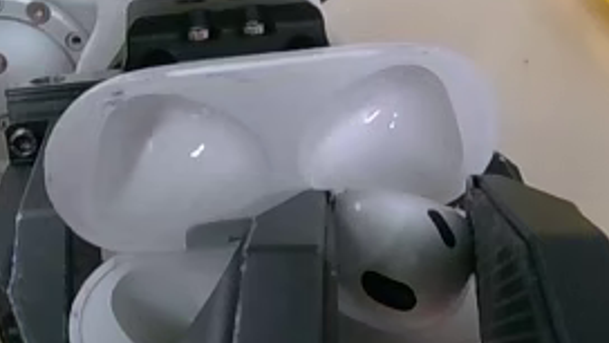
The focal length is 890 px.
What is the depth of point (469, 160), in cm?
10.6
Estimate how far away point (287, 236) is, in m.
0.082
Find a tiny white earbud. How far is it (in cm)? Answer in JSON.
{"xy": [404, 245], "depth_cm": 9.5}
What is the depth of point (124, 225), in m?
0.107
